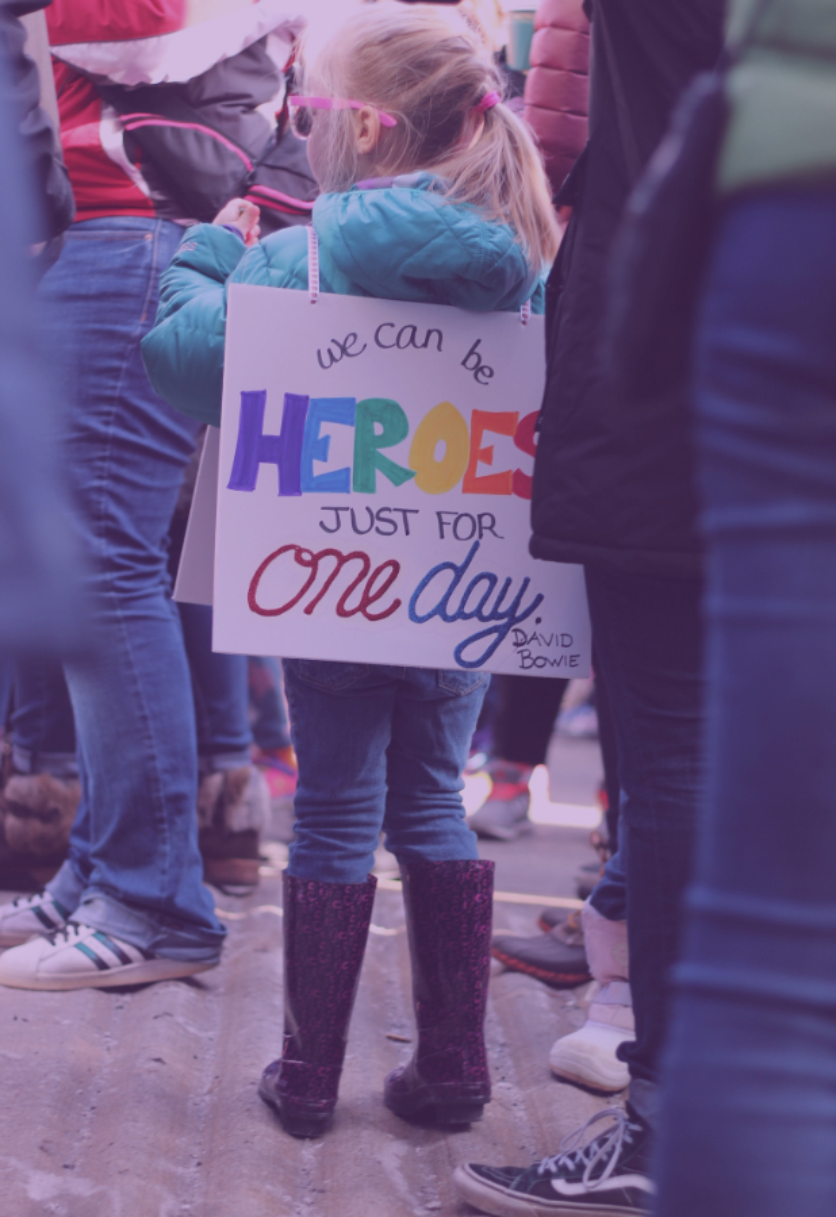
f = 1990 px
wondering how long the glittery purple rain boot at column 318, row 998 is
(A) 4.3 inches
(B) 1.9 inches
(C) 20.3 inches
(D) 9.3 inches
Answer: D
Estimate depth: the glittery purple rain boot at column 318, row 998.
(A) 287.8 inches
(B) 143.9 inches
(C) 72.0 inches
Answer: C
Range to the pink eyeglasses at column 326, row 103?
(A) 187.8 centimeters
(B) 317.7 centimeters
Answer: A
